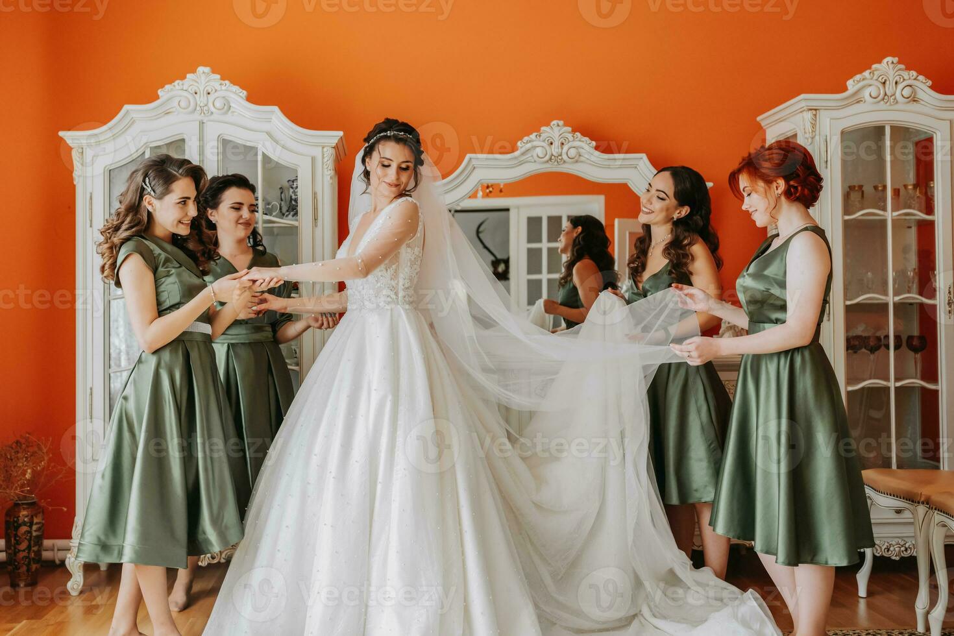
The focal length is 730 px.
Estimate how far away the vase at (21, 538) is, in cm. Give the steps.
Endpoints: (24, 499), (24, 587)
Actual span ≈ 38.3 cm
Span in pixels = 587 − 499 = 88 px
Depth = focal length × actual span / span in pixels = 730 × 38.3 / 88 = 317.7 cm
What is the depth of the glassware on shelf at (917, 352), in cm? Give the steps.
Endpoints: (920, 334), (922, 379)
Actual span ≈ 21.5 cm
Span in pixels = √((922 − 920)² + (379 − 334)²) = 45 px
Depth = focal length × actual span / span in pixels = 730 × 21.5 / 45 = 348.8 cm
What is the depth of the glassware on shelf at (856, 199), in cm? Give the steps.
Endpoints: (854, 184), (854, 214)
Actual span ≈ 13.9 cm
Span in pixels = 214 − 184 = 30 px
Depth = focal length × actual span / span in pixels = 730 × 13.9 / 30 = 338.2 cm
